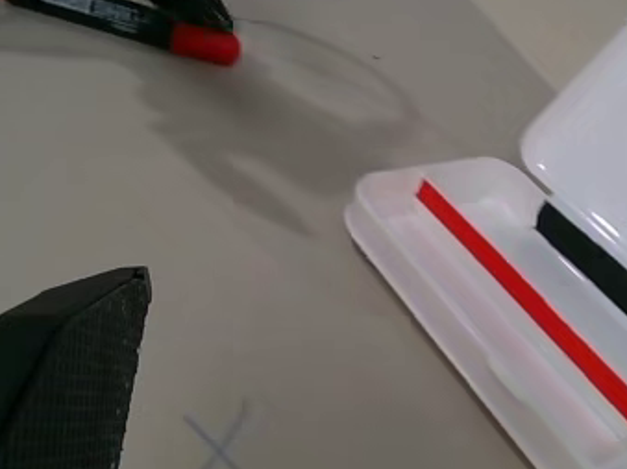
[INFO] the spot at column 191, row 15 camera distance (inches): 10.5
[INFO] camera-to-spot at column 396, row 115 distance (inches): 15.6
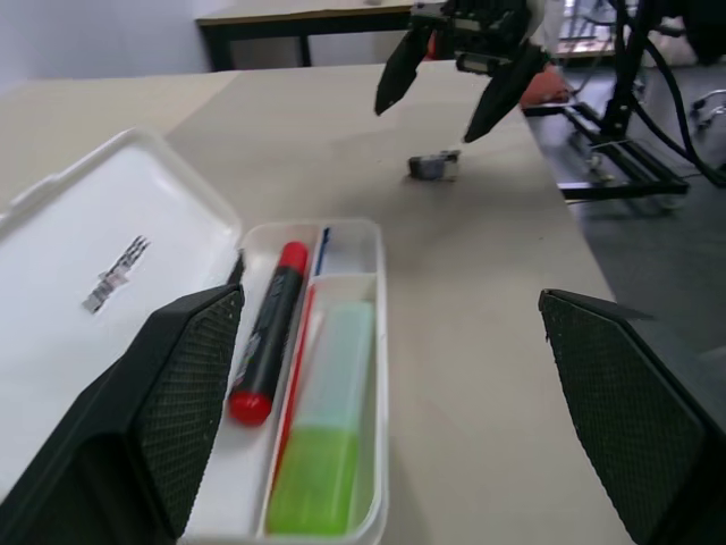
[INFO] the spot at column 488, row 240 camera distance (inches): 10.8
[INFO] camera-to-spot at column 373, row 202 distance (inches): 12.8
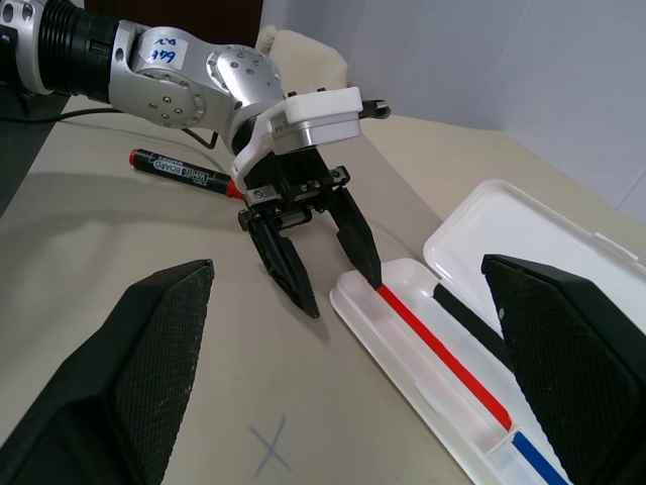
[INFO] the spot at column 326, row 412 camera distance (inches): 8.8
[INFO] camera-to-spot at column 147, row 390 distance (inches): 2.6
